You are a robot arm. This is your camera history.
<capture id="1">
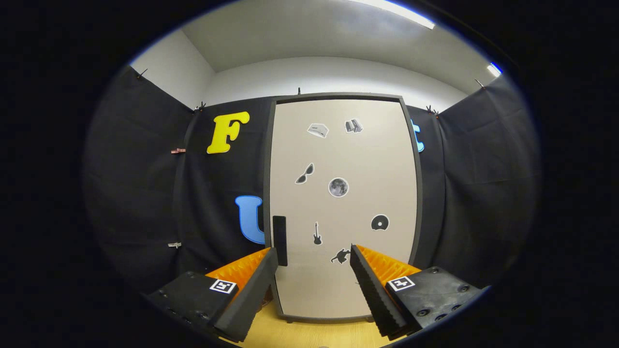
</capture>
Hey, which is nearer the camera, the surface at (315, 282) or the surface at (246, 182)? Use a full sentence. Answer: Comparing the surface at (315, 282) and the surface at (246, 182), the smaller distance from the camera belongs to the surface at (315, 282).
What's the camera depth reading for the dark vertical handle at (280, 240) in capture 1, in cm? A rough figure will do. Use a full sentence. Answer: The distance between the camera and the dark vertical handle at (280, 240) in capture 1 comes out to 34 centimeters.
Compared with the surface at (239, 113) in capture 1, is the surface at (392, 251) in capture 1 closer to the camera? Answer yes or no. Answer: Yes
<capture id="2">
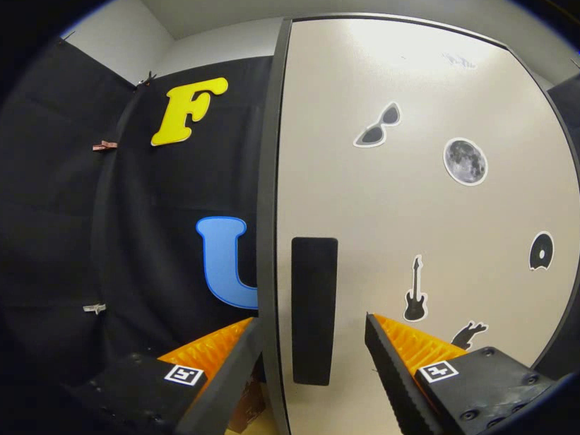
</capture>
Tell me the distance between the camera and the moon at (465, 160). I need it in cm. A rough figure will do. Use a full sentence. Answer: Looking through the camera, the moon at (465, 160) is about 15 centimeters away.
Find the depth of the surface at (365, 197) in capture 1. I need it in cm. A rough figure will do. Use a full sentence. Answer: Measured from the camera, the surface at (365, 197) in capture 1 is 33 centimeters away.
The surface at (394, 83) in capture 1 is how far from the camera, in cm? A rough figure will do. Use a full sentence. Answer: The surface at (394, 83) in capture 1 lies at roughly 105 centimeters from the camera.
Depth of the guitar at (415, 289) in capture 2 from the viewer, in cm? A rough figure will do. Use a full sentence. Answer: The scene depth at the guitar at (415, 289) in capture 2 is 15 centimeters.
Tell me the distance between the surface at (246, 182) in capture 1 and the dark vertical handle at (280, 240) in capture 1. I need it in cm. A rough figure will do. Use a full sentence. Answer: The real-world distance between the surface at (246, 182) in capture 1 and the dark vertical handle at (280, 240) in capture 1 is approximately 63 centimeters.
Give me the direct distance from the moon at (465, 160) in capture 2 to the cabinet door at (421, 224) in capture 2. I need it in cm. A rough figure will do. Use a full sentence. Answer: The distance of the moon at (465, 160) in capture 2 from the cabinet door at (421, 224) in capture 2 is about 8 centimeters.
